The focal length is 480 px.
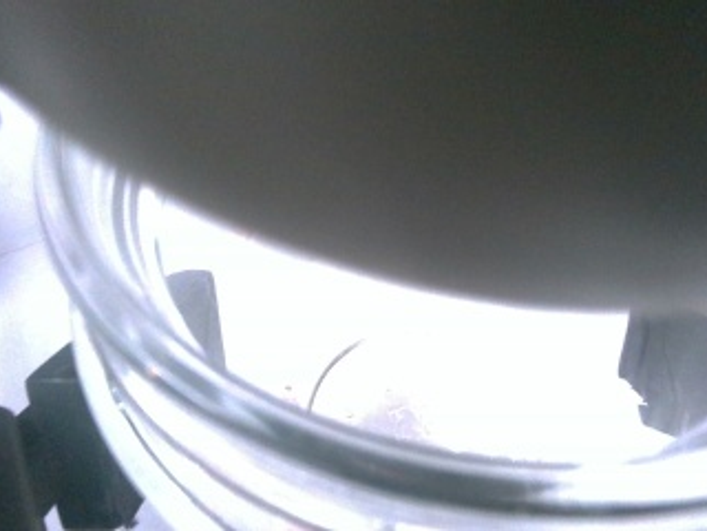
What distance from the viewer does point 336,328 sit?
18.7 cm

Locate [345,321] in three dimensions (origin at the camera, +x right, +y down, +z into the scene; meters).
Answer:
(-0.003, 0.022, 0.189)

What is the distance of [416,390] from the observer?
17.2 cm

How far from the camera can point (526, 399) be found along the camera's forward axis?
168mm

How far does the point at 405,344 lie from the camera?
7.19 inches

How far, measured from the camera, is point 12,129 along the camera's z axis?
26.8 cm

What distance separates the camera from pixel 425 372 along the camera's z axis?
175 mm

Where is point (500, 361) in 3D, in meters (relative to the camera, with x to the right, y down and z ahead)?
(0.055, 0.036, 0.176)

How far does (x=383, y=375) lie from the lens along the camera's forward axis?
17.6 centimetres

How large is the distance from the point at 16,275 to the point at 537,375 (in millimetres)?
217

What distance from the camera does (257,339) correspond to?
186mm

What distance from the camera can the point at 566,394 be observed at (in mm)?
168

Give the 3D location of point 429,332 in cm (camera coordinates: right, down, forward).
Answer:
(3.0, 2.6, 18.4)
